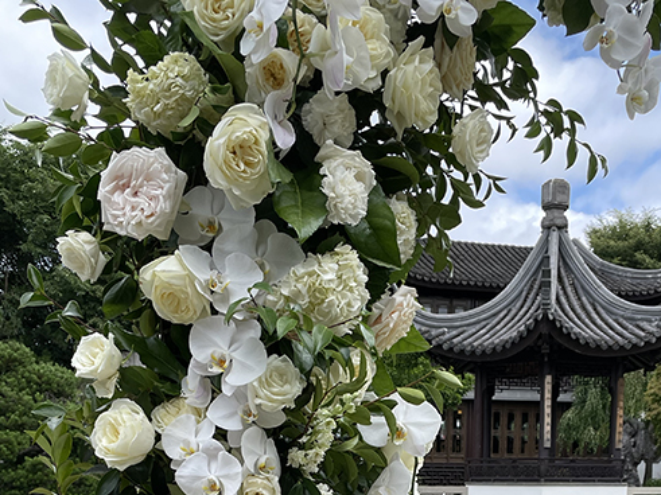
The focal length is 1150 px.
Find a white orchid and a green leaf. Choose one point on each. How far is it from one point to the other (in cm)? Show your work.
White orchid: pixel (261, 248), depth ≈ 116.6 cm
Green leaf: pixel (377, 232), depth ≈ 120.4 cm
Difference in the image plane ≈ 11.8 cm
Depth difference = 120.4 - 116.6 = 3.8 cm
Straight-line distance = sqrt(difference in the image plane^2 + depth difference^2) = sqrt(11.8^2 + 3.8^2) = 12.4 cm
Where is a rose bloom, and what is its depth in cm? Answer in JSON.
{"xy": [240, 156], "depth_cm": 111.5}
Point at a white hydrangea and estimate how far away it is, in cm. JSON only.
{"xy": [325, 289], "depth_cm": 114.4}
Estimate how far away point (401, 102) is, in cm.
123.8
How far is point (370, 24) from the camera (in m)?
1.183
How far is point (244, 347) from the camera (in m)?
1.114
